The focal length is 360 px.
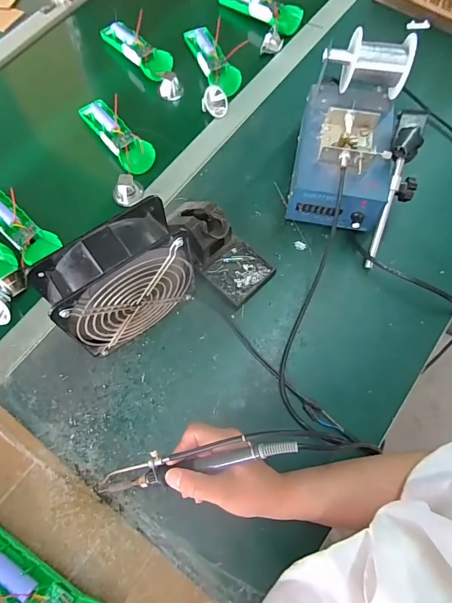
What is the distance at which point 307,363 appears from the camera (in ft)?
1.439

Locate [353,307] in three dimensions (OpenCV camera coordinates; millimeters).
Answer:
(159, 8, 467)

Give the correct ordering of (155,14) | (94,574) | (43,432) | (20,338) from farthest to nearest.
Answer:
(155,14)
(20,338)
(43,432)
(94,574)

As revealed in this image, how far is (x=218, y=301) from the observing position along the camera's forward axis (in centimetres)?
46.4

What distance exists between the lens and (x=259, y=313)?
18.20 inches

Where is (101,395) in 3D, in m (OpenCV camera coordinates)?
(-0.146, 0.110, 0.410)

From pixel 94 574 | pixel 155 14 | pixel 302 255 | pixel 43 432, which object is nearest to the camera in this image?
pixel 94 574

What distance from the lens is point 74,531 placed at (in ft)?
1.103

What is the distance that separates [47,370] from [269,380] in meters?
0.266

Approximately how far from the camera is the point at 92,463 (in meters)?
0.373

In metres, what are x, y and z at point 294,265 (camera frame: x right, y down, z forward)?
(0.090, -0.046, 0.493)

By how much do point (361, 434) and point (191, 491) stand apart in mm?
204

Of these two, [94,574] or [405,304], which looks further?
[405,304]

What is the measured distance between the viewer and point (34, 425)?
0.386 meters

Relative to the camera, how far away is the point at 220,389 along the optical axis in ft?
1.364

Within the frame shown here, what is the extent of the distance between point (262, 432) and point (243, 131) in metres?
0.480

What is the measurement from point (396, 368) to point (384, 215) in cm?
19.2

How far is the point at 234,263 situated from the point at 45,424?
297 mm

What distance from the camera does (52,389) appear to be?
41.1 centimetres

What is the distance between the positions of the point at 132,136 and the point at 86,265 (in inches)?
12.03

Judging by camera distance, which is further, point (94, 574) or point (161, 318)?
point (161, 318)

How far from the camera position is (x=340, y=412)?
0.412 meters

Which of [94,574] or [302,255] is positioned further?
[302,255]
